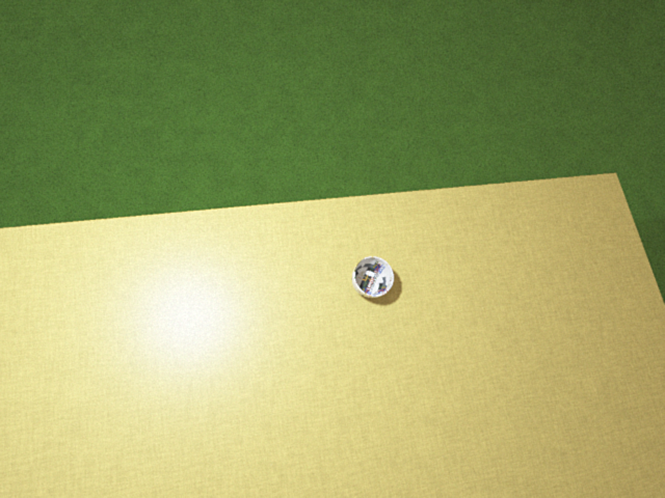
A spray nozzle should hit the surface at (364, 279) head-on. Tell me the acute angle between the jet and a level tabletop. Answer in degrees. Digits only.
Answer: 90
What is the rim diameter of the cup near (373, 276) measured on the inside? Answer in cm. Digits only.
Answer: 7.3
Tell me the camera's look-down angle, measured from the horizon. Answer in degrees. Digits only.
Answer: 70
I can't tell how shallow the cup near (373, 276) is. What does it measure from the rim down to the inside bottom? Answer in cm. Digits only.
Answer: 5.3
